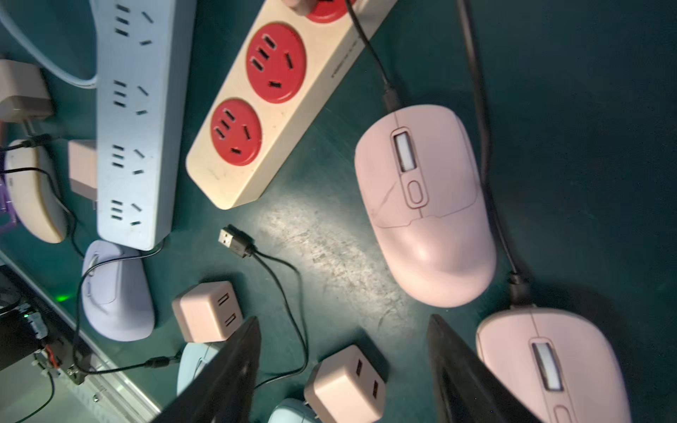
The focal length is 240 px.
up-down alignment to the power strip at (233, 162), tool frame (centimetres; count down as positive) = -4.2
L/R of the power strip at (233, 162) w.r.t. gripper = left
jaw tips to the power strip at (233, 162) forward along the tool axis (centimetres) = 7.8
